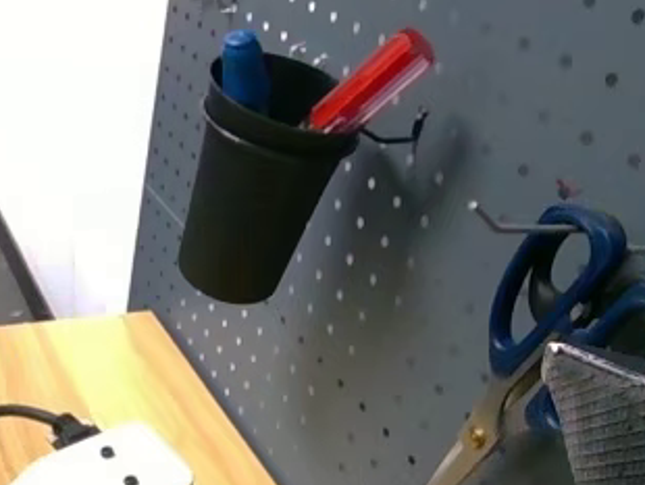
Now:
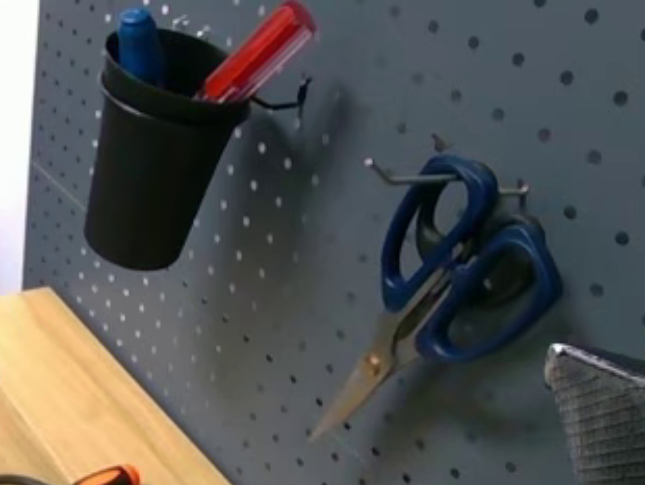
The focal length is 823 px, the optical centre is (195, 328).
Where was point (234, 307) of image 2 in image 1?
[331, 349]
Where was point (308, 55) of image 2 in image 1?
[426, 87]
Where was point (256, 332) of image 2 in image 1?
[352, 377]
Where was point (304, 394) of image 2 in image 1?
[397, 450]
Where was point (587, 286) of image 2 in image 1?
out of view
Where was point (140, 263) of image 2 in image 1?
[232, 295]
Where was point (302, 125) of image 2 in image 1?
[415, 162]
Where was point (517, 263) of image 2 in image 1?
out of view
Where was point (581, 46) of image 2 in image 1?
out of view
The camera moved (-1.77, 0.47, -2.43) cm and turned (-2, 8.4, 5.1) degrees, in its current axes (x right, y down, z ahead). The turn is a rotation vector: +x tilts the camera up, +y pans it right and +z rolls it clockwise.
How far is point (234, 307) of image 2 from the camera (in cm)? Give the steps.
Same point in image 1: (331, 349)
Lens distortion: small
Corrected for the turn = (331, 349) rotated by (2, -8.4, -5.1) degrees = (209, 313)
Parallax in x = 209 − 234 = -25 px
Pixels from centre = 209 − 195 = 14 px
Depth = (focal length × move right − pixels from centre × move ahead) ÷ parallax = (823 × (-1.77) − 14 × (-2.43)) ÷ (-25) = (-1456.71 − (-34.02)) ÷ (-25) = -1422.69 ÷ (-25) = 56.9 cm
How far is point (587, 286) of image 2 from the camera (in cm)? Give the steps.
Same point in image 1: out of view, so can't triangulate
Depth by eye ≈ 34.7 cm
